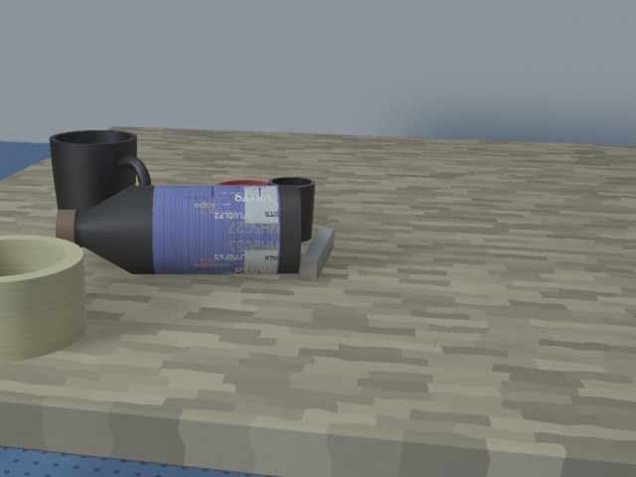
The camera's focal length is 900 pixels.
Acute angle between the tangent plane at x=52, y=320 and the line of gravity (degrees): 0°
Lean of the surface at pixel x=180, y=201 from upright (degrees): 55°
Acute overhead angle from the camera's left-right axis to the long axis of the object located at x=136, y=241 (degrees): 6°
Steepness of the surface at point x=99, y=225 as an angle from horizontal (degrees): 68°
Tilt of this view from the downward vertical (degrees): 74°
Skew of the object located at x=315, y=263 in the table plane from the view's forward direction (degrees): 8°
